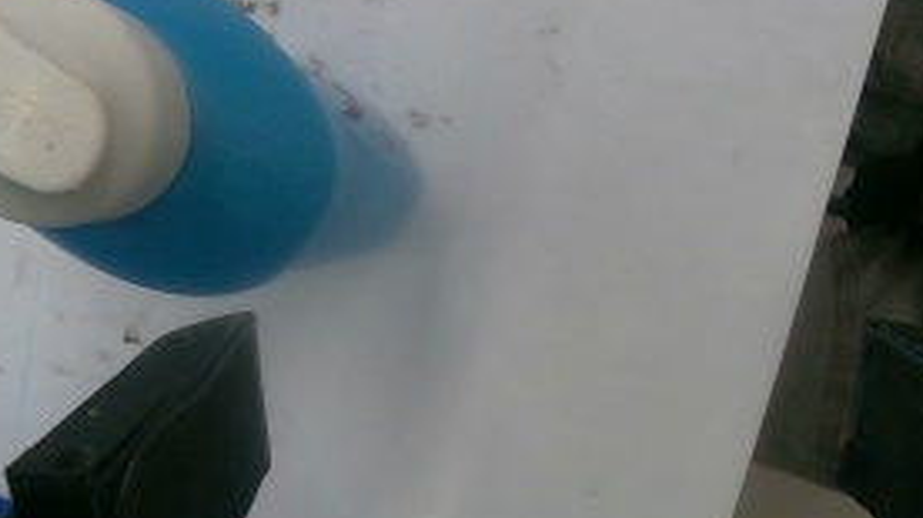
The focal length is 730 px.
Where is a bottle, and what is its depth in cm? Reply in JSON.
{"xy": [125, 125], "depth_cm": 9.1}
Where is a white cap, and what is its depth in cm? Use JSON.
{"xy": [48, 88], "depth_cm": 8.7}
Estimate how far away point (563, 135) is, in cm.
27.9
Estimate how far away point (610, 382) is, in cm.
29.3
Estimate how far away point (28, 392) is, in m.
0.29
